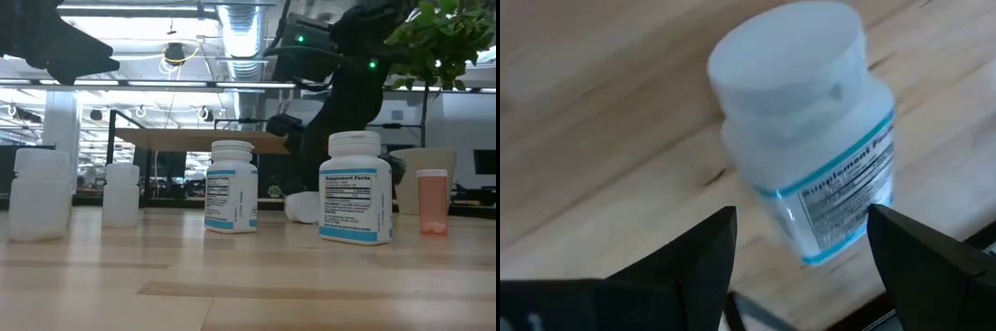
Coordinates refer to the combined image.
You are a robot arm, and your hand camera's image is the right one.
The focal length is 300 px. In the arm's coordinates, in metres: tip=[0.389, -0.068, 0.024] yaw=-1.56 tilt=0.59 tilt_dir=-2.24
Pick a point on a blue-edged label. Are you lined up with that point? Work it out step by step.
Blue-edged label: at (846, 191)
Where the gripper would land: (802, 218)
Offset right in the image: about 0.008 m
Offset up in the image: about 0.019 m
Image right, in the arm's axes = (cos(yaw), sin(yaw)) = (cos(-1.56), sin(-1.56)) = (0.011, -1.000)
Image up, in the arm's axes = (-sin(yaw), cos(yaw)) = (1.000, 0.011)
Move = offset right * image right + offset up * image up = 0.008 * (0.011, -1.000) + 0.019 * (1.000, 0.011) = (0.019, -0.008) m
Goal = tip + move = (0.389, -0.068) + (0.019, -0.008) = (0.408, -0.076) m
Distance to move = sqrt(0.019^2 + (-0.008)^2) = 0.021 m
Lined up (within 0.02 m)? 0.021 >= 0.02, so no
